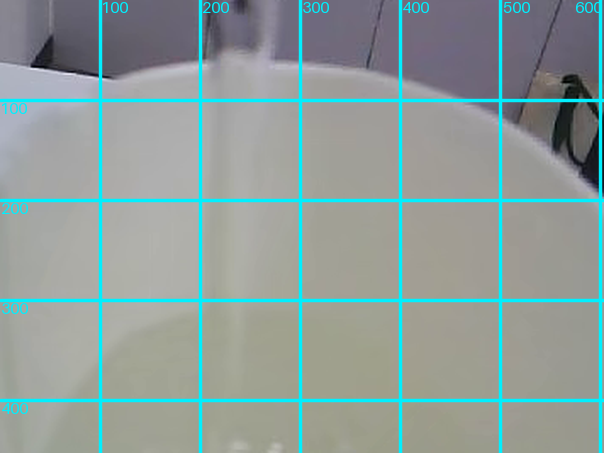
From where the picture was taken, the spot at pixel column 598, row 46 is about 6.5 ft away.
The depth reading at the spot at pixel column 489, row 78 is 6.6 ft.
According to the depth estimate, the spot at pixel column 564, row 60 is 6.6 ft from the camera.
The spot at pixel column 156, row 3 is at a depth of 5.9 ft.
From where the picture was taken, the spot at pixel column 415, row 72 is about 6.5 ft away.
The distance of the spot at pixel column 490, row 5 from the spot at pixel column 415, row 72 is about 0.7 ft.
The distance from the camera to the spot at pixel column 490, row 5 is 6.3 ft.
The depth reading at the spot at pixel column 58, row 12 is 5.9 ft.
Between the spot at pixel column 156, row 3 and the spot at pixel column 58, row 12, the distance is 0.7 ft.
